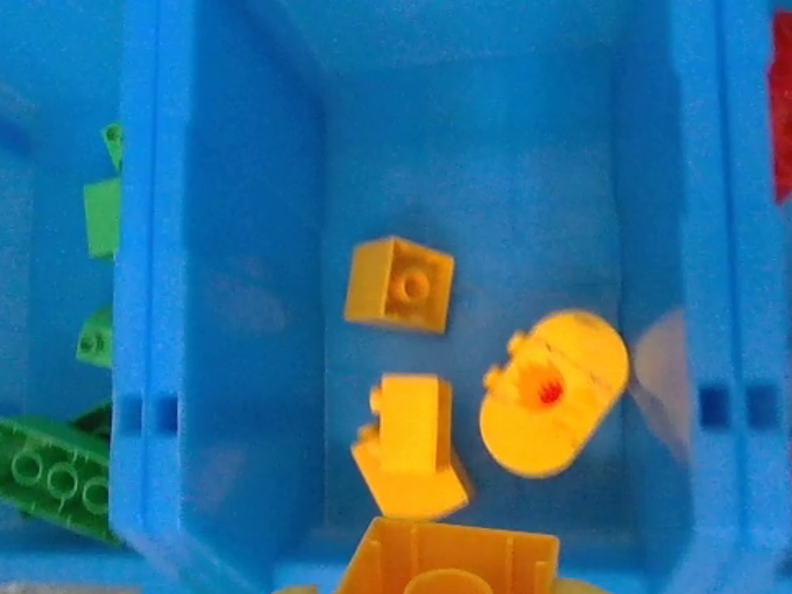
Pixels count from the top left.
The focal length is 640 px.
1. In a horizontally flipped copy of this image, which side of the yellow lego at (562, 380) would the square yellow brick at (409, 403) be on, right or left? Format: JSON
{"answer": "right"}
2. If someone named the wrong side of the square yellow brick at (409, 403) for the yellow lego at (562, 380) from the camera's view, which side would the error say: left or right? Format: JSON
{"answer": "left"}
